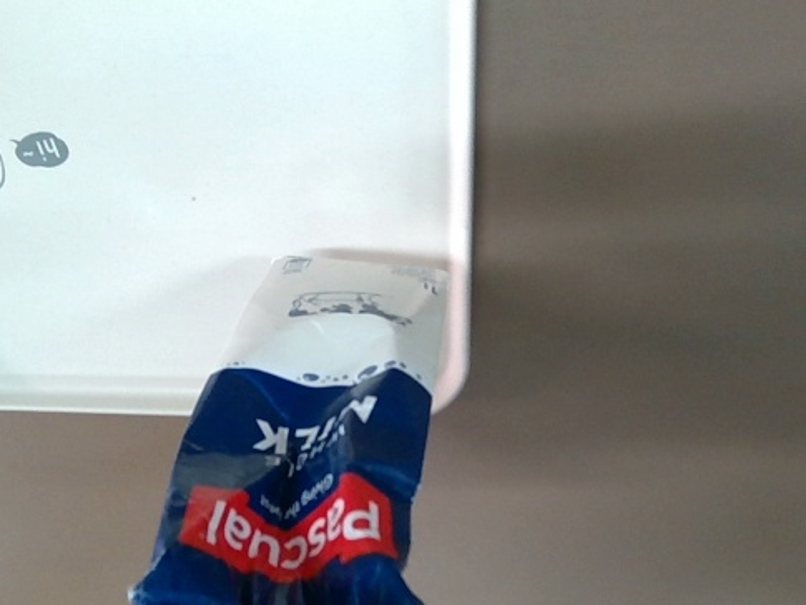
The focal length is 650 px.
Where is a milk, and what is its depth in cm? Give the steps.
Location: (298, 507)
Endpoints: (164, 510), (409, 521)
Span in the image = √((409 − 164)² + (521 − 510)²) = 245 px
Physical span ≈ 4.9 cm
Distance from the camera = focal length × physical span / span in the image = 650 × 4.9 / 245 = 13.0 cm
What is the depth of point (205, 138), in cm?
29.2
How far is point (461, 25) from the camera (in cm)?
25.1
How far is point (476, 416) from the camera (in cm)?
33.6
